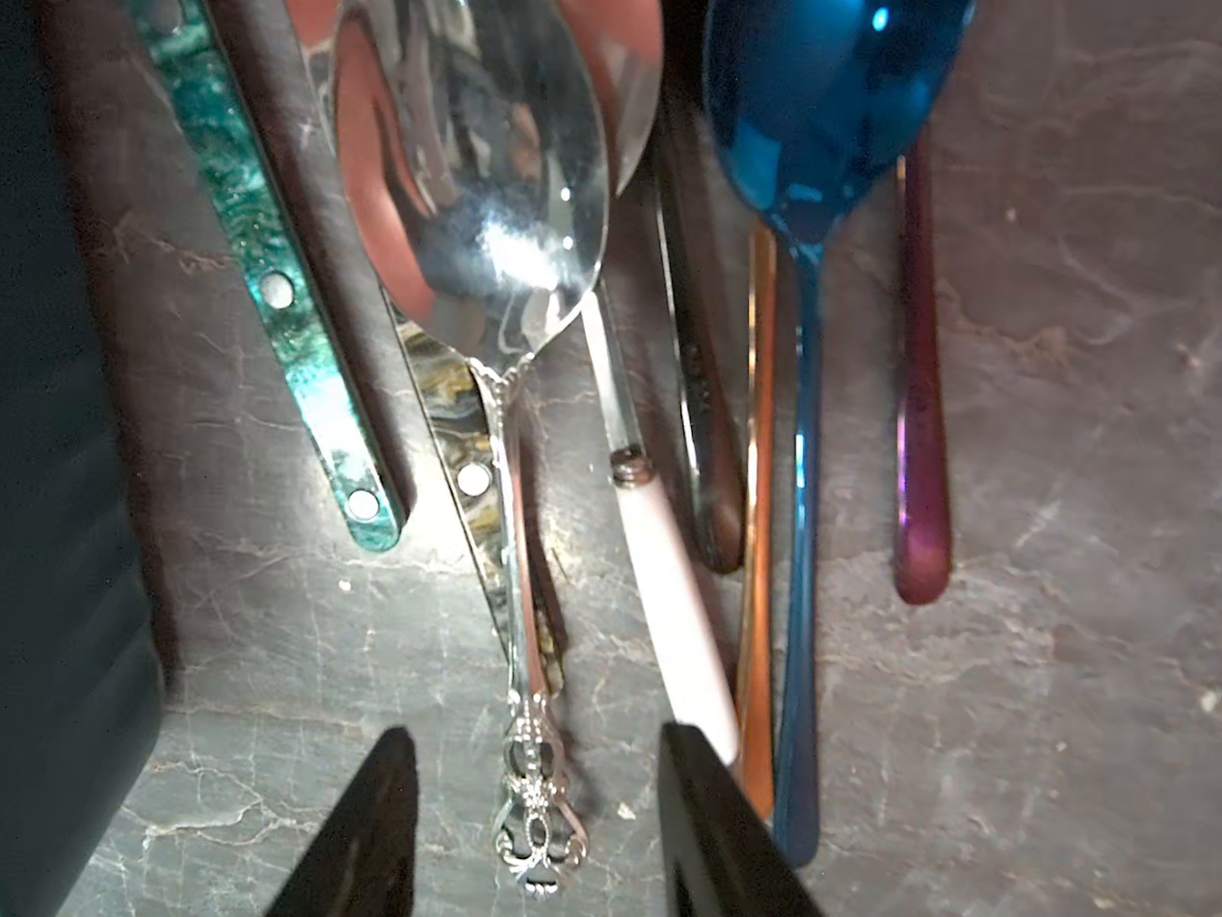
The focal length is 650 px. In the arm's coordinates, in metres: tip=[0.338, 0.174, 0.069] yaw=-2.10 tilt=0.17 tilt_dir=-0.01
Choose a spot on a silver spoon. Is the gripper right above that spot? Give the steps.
Silver spoon: at (472, 162)
Spot straight below the gripper: (561, 547)
Error right in the picture ≈ -0.012 m
Error up in the picture ≈ 0.079 m
Picture right, in the arm's axes = (cos(yaw), sin(yaw)) = (cos(-2.10), sin(-2.10)) = (-0.505, -0.863)
Picture up, in the arm's axes = (-sin(yaw), cos(yaw)) = (0.863, -0.505)
Move = error right × picture right + error up × picture up = -0.012 × (-0.505, -0.863) + 0.079 × (0.863, -0.505) = (0.074, -0.030) m
Target = tip + move = (0.338, 0.174) + (0.074, -0.030) = (0.412, 0.144) m
Distance to move = √(0.074² + (-0.030)²) = 0.080 m
Lined up (within 0.02 m)? 0.080 ≥ 0.02, so no
